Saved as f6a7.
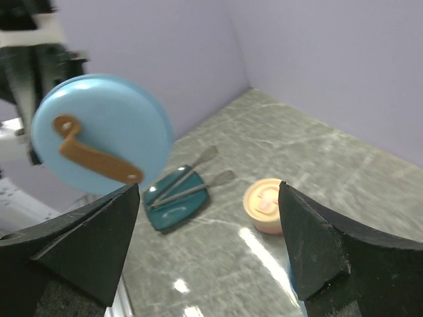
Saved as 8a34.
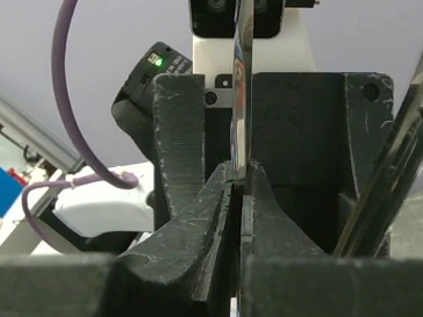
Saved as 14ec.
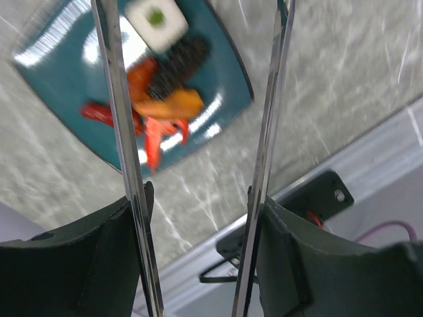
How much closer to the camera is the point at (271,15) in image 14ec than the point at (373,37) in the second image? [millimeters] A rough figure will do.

387 mm

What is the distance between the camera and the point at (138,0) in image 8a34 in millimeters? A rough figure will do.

approx. 667 mm

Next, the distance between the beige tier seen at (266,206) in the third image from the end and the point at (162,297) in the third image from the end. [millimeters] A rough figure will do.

approx. 314 mm

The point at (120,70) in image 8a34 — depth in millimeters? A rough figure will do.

approx. 741 mm

